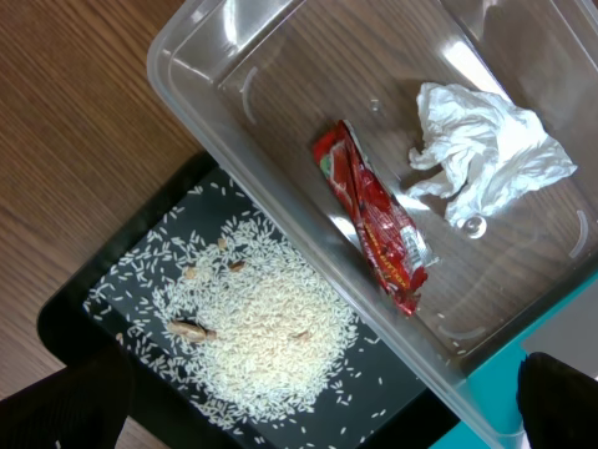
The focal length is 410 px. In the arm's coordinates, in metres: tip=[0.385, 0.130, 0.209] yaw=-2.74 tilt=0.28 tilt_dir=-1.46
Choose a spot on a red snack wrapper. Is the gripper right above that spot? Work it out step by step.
Red snack wrapper: at (396, 251)
Spot straight below the gripper: (308, 248)
Offset right in the image ≈ 0.063 m
Offset up in the image ≈ -0.018 m
Image right, in the arm's axes = (cos(yaw), sin(yaw)) = (cos(-2.74), sin(-2.74)) = (-0.920, -0.391)
Image up, in the arm's axes = (-sin(yaw), cos(yaw)) = (0.391, -0.920)
Move = offset right × image right + offset up × image up = 0.063 × (-0.920, -0.391) + (-0.018) × (0.391, -0.920) = (-0.065, -0.008) m
Goal = tip + move = (0.385, 0.130) + (-0.065, -0.008) = (0.320, 0.122) m
Distance to move = √((-0.065)² + (-0.008)²) = 0.065 m
Lined up (within 0.02 m)? 0.065 ≥ 0.02, so no
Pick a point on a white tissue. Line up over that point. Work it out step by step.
White tissue: at (502, 160)
Spot straight below the gripper: (308, 248)
Offset right in the image ≈ 0.124 m
Offset up in the image ≈ 0.045 m
Image right, in the arm's axes = (cos(yaw), sin(yaw)) = (cos(-2.74), sin(-2.74)) = (-0.920, -0.391)
Image up, in the arm's axes = (-sin(yaw), cos(yaw)) = (0.391, -0.920)
Move = offset right × image right + offset up × image up = 0.124 × (-0.920, -0.391) + 0.045 × (0.391, -0.920) = (-0.096, -0.090) m
Goal = tip + move = (0.385, 0.130) + (-0.096, -0.090) = (0.289, 0.040) m
Distance to move = √((-0.096)² + (-0.090)²) = 0.132 m
Lined up before the move (within 0.02 m)? 0.132 ≥ 0.02, so no
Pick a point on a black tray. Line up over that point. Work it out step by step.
Black tray: at (75, 336)
Spot straight below the gripper: (308, 248)
Offset right in the image ≈ -0.170 m
Offset up in the image ≈ -0.084 m
Image right, in the arm's axes = (cos(yaw), sin(yaw)) = (cos(-2.74), sin(-2.74)) = (-0.920, -0.391)
Image up, in the arm's axes = (-sin(yaw), cos(yaw)) = (0.391, -0.920)
Move = offset right × image right + offset up × image up = -0.170 × (-0.920, -0.391) + (-0.084) × (0.391, -0.920) = (0.124, 0.144) m
Goal = tip + move = (0.385, 0.130) + (0.124, 0.144) = (0.509, 0.274) m
Distance to move = √(0.124² + 0.144²) = 0.190 m
Lined up before the move (within 0.02 m)? 0.190 ≥ 0.02, so no
